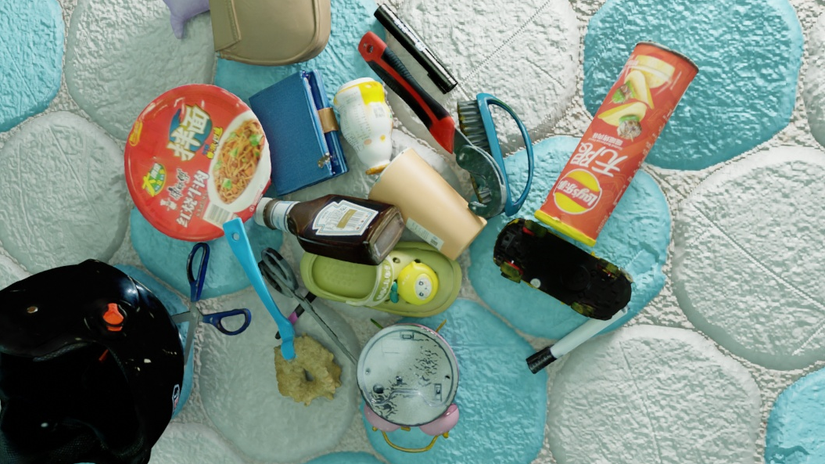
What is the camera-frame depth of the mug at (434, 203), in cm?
81.6
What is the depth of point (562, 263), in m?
0.78
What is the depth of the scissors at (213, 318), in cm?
90.6
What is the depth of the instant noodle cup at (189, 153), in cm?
89.8
